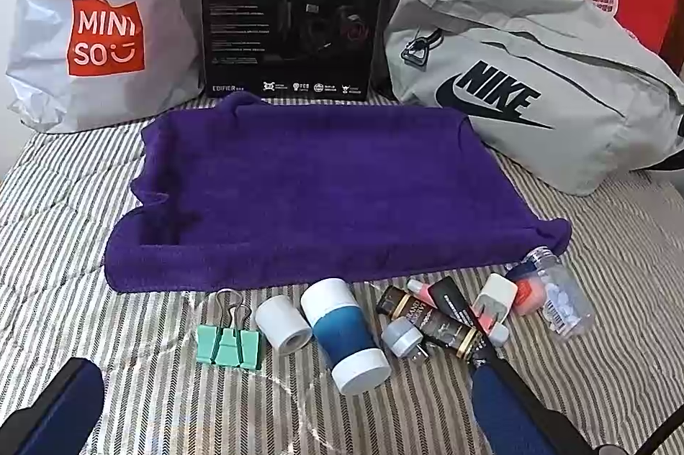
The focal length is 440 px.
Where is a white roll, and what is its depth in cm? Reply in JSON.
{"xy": [283, 321], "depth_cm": 28.4}
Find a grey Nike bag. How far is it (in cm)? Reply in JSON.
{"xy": [533, 82], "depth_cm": 39.9}
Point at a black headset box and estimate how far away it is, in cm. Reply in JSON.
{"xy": [291, 6], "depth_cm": 45.6}
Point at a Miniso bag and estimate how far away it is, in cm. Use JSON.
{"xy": [93, 16], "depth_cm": 37.7}
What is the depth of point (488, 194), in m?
0.398
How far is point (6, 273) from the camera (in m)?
0.330
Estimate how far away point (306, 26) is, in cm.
47.6
